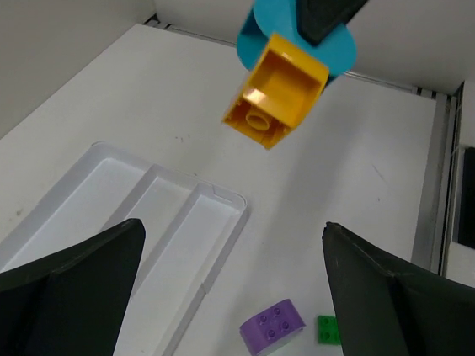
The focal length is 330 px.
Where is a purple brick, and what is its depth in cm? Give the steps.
Position in the image: (270, 329)
Opposite edges: (246, 344), (298, 313)
Apparent span = √((298 - 246)² + (344 - 313)²) = 61 px
Real span ≈ 6.2 cm
Distance from the camera = focal length · real span / apparent span = 330 · 6.2 / 61 = 33.5 cm
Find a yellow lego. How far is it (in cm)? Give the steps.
Position in the image: (283, 87)
Opposite edges: (250, 137), (304, 51)
Apparent span = √((304 - 250)² + (137 - 51)²) = 102 px
Real span ≈ 5.1 cm
Distance from the camera = focal length · real span / apparent span = 330 · 5.1 / 102 = 16.5 cm
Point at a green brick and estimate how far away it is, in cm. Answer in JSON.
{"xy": [326, 324], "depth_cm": 39.1}
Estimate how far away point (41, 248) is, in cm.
45.4
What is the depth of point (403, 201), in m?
0.507
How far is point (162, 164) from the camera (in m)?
0.500
